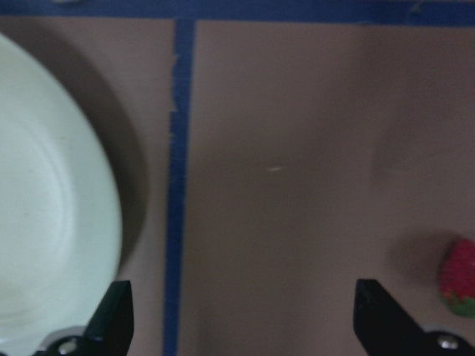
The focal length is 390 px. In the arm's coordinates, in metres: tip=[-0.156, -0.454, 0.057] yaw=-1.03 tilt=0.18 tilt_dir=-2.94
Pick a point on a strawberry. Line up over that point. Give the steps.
Strawberry: pixel (457, 271)
Where the gripper would land: (244, 229)
Offset right in the image ≈ 0.110 m
Offset up in the image ≈ -0.017 m
Image right, in the arm's axes = (cos(yaw), sin(yaw)) = (cos(-1.03), sin(-1.03)) = (0.515, -0.857)
Image up, in the arm's axes = (-sin(yaw), cos(yaw)) = (0.857, 0.515)
Move = offset right × image right + offset up × image up = 0.110 × (0.515, -0.857) + (-0.017) × (0.857, 0.515) = (0.042, -0.103) m
New position = tip + move = (-0.156, -0.454) + (0.042, -0.103) = (-0.114, -0.557) m
Distance to move = √(0.042² + (-0.103)²) = 0.111 m
Lined up before moving (within 0.02 m)? 0.111 ≥ 0.02, so no
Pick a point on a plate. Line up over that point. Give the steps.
Plate: pixel (30, 210)
Where the gripper would land: (244, 229)
Offset right in the image ≈ -0.115 m
Offset up in the image ≈ 0.013 m
Image right, in the arm's axes = (cos(yaw), sin(yaw)) = (cos(-1.03), sin(-1.03)) = (0.515, -0.857)
Image up, in the arm's axes = (-sin(yaw), cos(yaw)) = (0.857, 0.515)
Move = offset right × image right + offset up × image up = -0.115 × (0.515, -0.857) + 0.013 × (0.857, 0.515) = (-0.048, 0.105) m
New position = tip + move = (-0.156, -0.454) + (-0.048, 0.105) = (-0.204, -0.349) m
Distance to move = √((-0.048)² + 0.105²) = 0.115 m
Lined up before moving (within 0.02 m)? 0.115 ≥ 0.02, so no
